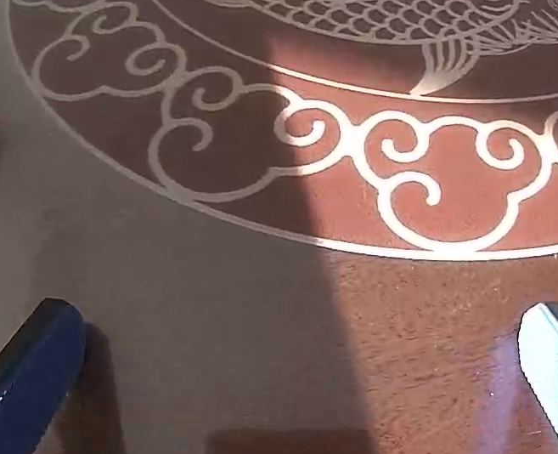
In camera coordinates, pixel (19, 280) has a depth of 125 millimeters.
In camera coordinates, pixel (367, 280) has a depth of 123 millimeters.
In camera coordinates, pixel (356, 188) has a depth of 134 millimeters.
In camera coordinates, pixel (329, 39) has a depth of 160 millimeters.
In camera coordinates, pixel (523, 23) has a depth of 162 millimeters.
